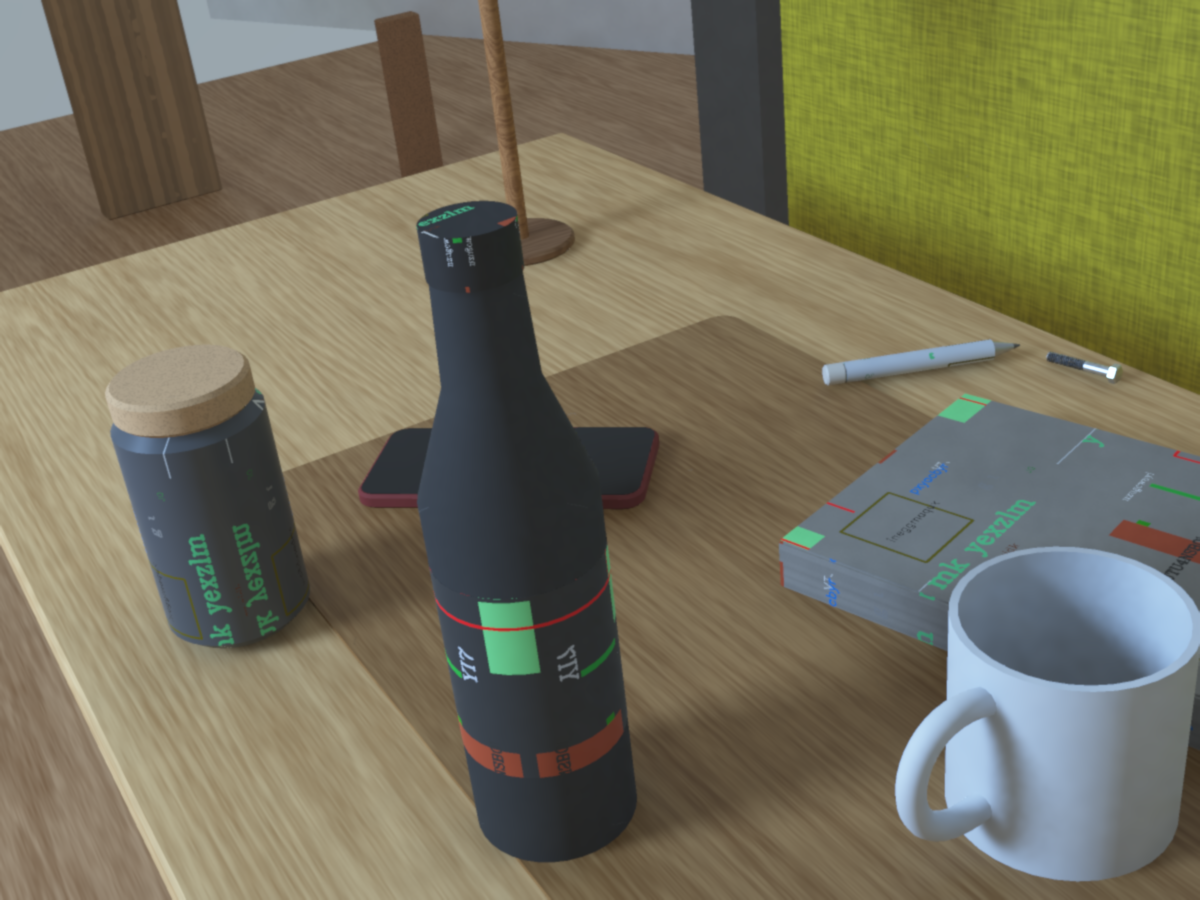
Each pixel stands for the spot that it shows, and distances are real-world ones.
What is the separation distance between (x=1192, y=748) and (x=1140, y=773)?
3.26 inches

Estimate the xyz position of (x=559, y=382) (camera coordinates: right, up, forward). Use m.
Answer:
(-0.024, 0.039, 0.843)

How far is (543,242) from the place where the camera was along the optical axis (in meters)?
1.02

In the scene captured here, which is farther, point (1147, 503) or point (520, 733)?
point (1147, 503)

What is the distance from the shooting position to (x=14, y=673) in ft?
6.74

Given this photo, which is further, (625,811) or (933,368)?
(933,368)

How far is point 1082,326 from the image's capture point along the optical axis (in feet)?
3.82

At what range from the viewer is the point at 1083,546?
1.994 feet

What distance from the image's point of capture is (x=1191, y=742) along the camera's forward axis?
53.1cm

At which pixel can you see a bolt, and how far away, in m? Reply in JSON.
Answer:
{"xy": [1087, 366], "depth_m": 0.787}

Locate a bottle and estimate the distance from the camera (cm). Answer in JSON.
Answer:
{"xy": [519, 559], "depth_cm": 45.1}

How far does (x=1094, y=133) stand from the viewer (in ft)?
3.56

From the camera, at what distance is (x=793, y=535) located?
2.090 ft

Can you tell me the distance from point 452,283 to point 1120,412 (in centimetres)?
45.6

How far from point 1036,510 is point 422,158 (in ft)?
10.76

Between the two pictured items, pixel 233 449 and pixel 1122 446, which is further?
pixel 1122 446

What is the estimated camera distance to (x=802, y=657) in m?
0.60

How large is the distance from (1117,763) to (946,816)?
58 mm

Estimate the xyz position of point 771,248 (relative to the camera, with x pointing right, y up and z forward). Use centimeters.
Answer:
(11.7, 13.8, 99.3)
